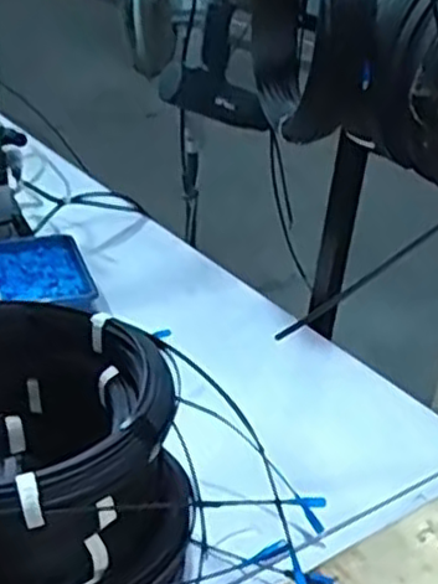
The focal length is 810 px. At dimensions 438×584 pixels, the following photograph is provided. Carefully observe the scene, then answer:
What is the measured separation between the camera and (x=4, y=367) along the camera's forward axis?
865 mm

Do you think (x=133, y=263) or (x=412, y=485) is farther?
(x=133, y=263)

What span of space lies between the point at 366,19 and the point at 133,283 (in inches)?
24.86

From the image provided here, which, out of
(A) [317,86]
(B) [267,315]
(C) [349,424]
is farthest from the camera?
(B) [267,315]

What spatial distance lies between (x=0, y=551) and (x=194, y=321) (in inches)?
27.00

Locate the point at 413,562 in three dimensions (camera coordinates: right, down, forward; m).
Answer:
(0.201, 0.279, 0.824)

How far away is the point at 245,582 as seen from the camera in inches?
32.49

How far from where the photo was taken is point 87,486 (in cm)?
63.0

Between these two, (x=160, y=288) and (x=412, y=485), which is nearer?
(x=412, y=485)

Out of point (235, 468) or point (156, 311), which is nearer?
point (235, 468)

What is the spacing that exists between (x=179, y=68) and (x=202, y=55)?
53 millimetres

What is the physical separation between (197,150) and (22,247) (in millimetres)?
1278

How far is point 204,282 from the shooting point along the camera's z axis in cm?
137.6

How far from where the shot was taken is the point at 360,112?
960mm

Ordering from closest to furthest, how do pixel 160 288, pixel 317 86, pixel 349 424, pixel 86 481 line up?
pixel 86 481 < pixel 317 86 < pixel 349 424 < pixel 160 288

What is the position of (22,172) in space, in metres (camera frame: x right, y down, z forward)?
(-0.351, -0.212, 1.468)

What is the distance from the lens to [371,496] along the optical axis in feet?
3.156

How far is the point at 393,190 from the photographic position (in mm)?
1996

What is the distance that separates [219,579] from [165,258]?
727mm

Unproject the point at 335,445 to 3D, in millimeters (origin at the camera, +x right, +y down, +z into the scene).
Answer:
(147, 194, 1012)

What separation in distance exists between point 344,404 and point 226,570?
13.15 inches

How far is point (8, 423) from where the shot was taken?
0.906 meters

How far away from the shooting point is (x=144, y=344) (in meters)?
0.760
